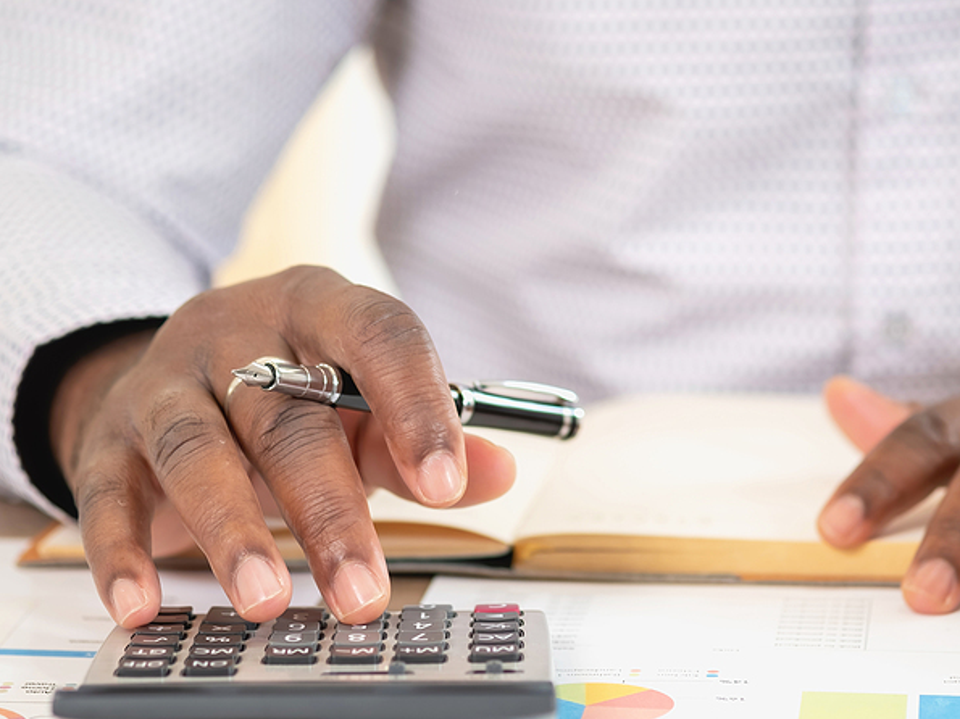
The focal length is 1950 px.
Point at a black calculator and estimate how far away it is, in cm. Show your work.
Location: (320, 687)
Edges: (58, 692), (552, 677)
Size in the image = sqrt((552 - 58)**2 + (692 - 677)**2) = 494 px
Physical size ~ 12.0 cm
Distance = focal length * physical size / size in the image = 1950 * 12.0 / 494 = 47.4 cm
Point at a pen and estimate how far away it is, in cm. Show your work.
Location: (467, 395)
Edges: (234, 373), (583, 415)
Size in the image = sqrt((583 - 234)**2 + (415 - 373)**2) = 352 px
Physical size ~ 10.1 cm
Distance = focal length * physical size / size in the image = 1950 * 10.1 / 352 = 56.0 cm
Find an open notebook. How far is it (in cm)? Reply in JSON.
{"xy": [651, 500], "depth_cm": 63.5}
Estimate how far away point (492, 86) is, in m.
0.86
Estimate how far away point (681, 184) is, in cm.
84.0
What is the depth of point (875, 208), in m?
0.83
